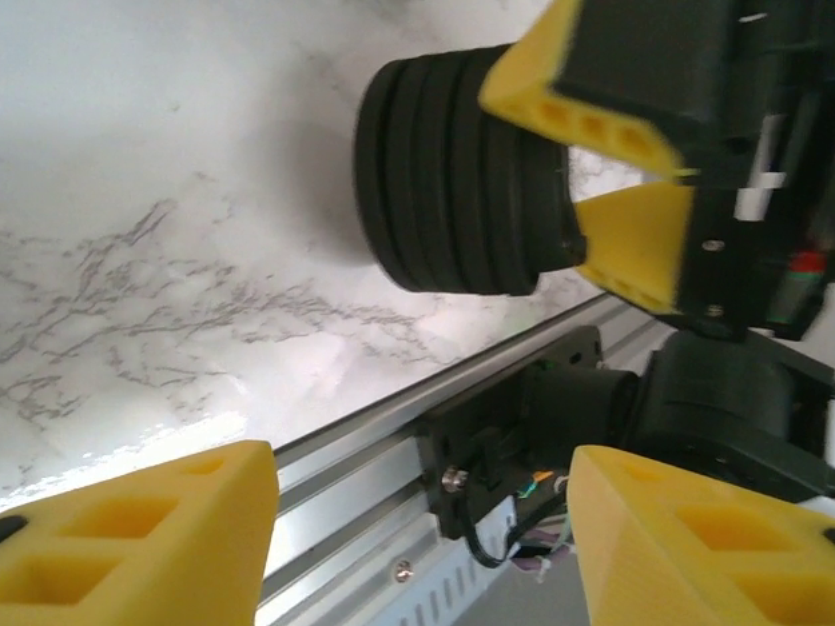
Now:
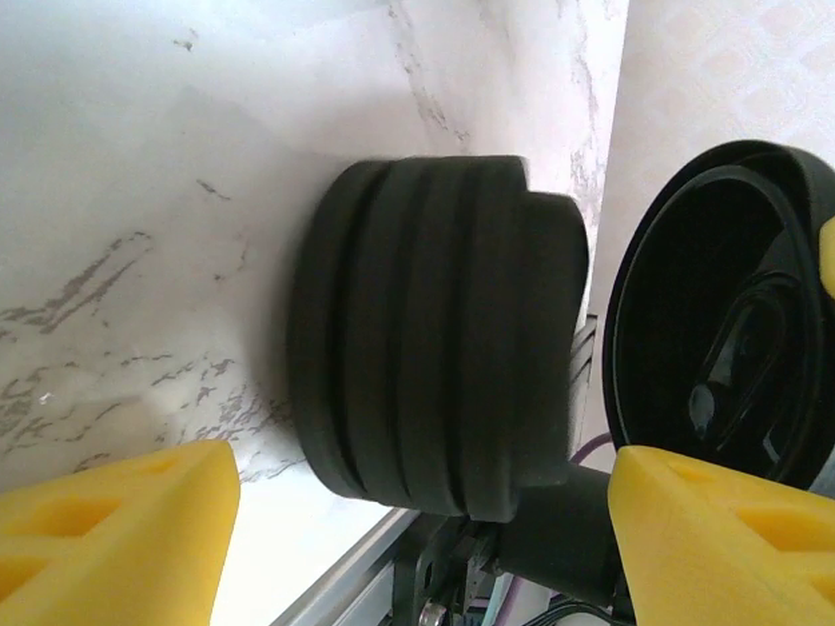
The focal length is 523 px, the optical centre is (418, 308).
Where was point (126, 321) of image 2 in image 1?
[167, 241]
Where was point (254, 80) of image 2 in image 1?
[217, 117]
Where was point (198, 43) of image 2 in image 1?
[183, 103]
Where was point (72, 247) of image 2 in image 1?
[135, 207]
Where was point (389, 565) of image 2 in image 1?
[412, 437]
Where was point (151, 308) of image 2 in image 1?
[179, 236]
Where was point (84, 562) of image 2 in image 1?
on the gripper
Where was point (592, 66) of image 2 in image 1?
hidden
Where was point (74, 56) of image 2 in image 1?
[123, 126]
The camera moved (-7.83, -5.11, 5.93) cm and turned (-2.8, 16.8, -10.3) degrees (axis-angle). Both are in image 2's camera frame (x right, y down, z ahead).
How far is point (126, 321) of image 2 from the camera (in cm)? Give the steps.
Match in image 1: (167, 241)
Lens distortion: small
Corrected for the turn = (167, 241) rotated by (2.8, -16.8, 10.3) degrees = (-39, 127)
Disparity in y = 127 - 321 = -194 px
Pixels from centre = 127 - 308 = -181 px
Depth = (focal length × move down - pixels from centre × move ahead) / disparity = (523 × (-5.11) - (-181) × 5.93) / (-194) = (-2672.53 - (-1073.33)) / (-194) = -1599.2 / (-194) = 8.2 cm
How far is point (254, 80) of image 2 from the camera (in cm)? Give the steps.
Match in image 1: (217, 117)
Lens distortion: small
Corrected for the turn = (217, 117) rotated by (2.8, -16.8, 10.3) degrees = (57, -3)
Disparity in x = 57 - 254 = -197 px
Pixels from centre = 57 - 418 = -361 px
Depth = (focal length × move right - pixels from centre × move ahead) / disparity = (523 × (-7.83) - (-361) × 5.93) / (-197) = (-4095.09 - (-2140.73)) / (-197) = -1954.36 / (-197) = 9.9 cm
